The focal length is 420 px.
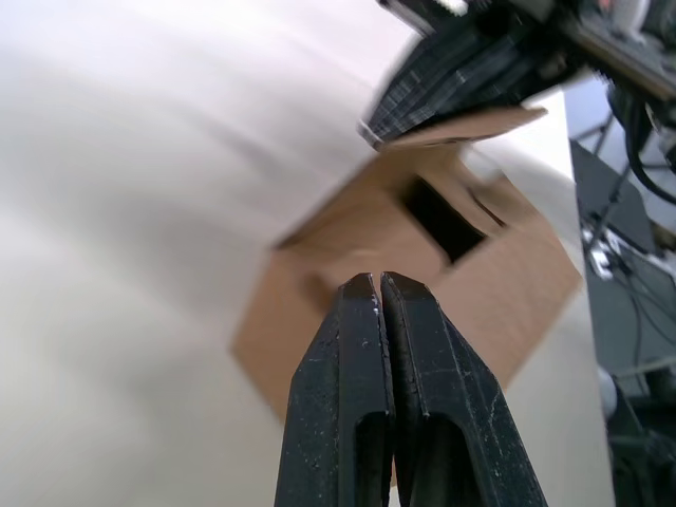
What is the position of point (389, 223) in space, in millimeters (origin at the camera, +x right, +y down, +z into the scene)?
(16, -9, 133)

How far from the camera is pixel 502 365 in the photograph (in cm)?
11.2

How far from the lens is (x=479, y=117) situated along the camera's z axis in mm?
127

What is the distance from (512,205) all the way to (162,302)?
127mm

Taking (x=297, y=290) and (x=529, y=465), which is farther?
(x=297, y=290)

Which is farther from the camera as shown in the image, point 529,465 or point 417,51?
point 417,51

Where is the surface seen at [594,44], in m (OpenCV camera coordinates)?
(0.080, -0.065, 0.128)

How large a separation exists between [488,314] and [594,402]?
0.507ft

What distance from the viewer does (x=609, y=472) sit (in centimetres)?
20.0

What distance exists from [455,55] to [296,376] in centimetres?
10.5

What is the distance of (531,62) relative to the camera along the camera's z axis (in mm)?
132

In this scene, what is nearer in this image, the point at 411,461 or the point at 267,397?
the point at 411,461

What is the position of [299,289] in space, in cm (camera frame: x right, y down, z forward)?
(-1.1, 1.0, 11.1)

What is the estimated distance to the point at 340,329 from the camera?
0.230 ft

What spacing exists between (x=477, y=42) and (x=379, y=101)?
0.04 meters

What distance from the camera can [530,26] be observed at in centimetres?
13.1

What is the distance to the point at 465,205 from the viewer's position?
13.9 cm

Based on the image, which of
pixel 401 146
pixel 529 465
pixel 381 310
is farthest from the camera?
pixel 401 146

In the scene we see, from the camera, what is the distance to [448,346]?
0.215 ft

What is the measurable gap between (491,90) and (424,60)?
0.02m

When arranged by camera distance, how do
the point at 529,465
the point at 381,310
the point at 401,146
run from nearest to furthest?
the point at 529,465
the point at 381,310
the point at 401,146

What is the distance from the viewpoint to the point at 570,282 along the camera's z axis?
0.455 feet
